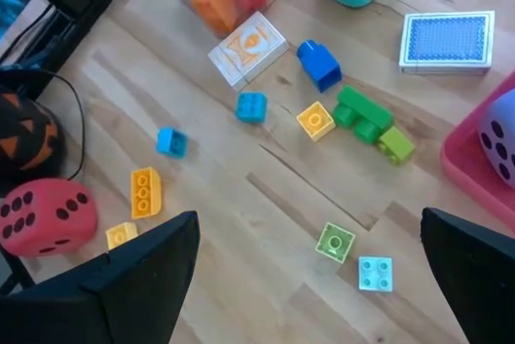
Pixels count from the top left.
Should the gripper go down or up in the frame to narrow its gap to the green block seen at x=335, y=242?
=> down
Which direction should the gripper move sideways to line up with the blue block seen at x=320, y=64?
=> right
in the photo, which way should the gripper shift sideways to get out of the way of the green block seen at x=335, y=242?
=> left
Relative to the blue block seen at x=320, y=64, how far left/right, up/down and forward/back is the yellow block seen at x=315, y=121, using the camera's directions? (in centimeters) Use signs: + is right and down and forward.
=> [-0.5, 6.4, 0.4]
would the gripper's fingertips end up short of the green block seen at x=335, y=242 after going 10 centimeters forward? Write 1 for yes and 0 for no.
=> 1
